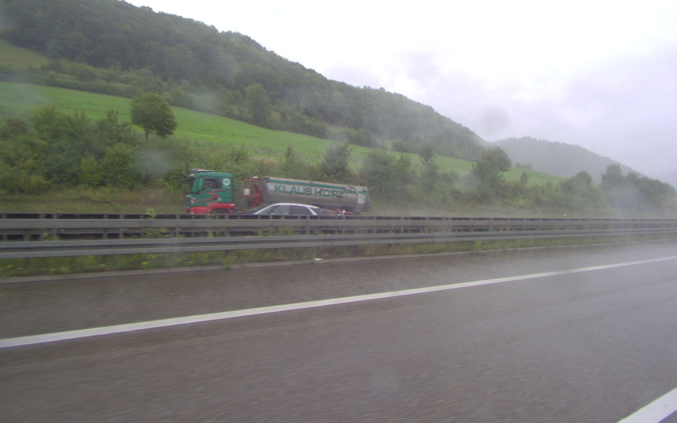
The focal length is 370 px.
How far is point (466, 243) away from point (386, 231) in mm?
4012

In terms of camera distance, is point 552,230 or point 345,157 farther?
point 345,157

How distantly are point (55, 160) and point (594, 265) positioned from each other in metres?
33.1

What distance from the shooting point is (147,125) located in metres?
36.7

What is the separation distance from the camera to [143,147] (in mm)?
31538

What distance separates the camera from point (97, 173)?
2863cm

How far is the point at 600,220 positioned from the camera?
19.6m

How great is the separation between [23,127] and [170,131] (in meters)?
11.4

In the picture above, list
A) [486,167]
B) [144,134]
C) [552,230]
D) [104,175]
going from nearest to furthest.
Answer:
[552,230] < [104,175] < [144,134] < [486,167]

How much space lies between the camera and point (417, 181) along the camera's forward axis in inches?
1843

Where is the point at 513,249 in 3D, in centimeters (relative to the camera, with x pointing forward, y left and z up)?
(1487, -718, -149)

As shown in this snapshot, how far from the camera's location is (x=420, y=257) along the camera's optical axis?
12423 millimetres

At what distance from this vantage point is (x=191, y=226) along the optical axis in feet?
35.6

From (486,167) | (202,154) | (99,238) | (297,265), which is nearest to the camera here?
(99,238)

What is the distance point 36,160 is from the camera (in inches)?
1064

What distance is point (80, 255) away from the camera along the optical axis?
837 centimetres

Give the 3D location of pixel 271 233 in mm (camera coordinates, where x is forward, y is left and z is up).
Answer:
(10725, 1929, -599)

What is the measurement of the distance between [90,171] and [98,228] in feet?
81.0

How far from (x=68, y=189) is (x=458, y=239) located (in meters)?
27.5

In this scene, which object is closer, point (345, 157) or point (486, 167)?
point (345, 157)

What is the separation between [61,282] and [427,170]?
155 ft

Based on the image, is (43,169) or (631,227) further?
(43,169)

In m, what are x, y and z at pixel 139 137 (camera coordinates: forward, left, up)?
(33.81, 18.09, 6.48)
